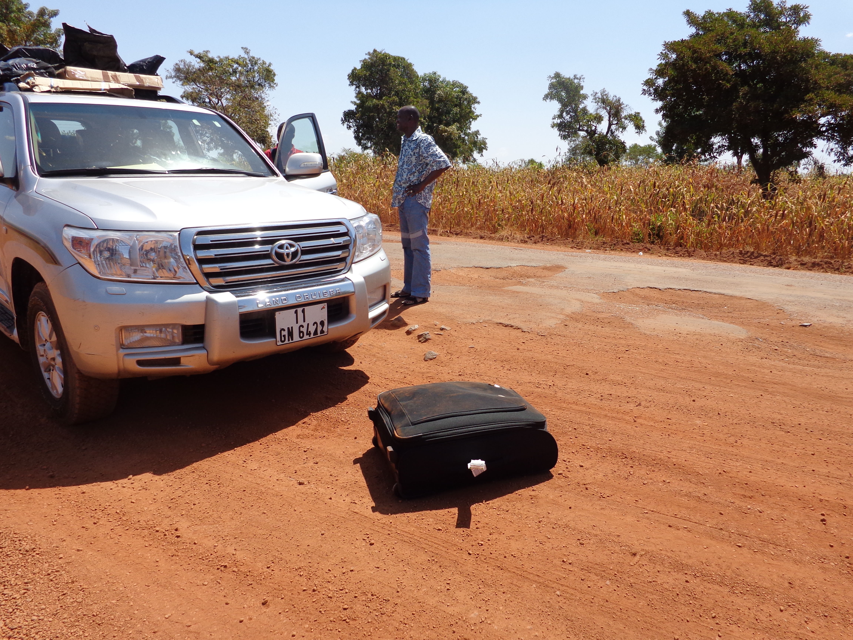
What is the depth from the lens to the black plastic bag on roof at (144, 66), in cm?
599.2
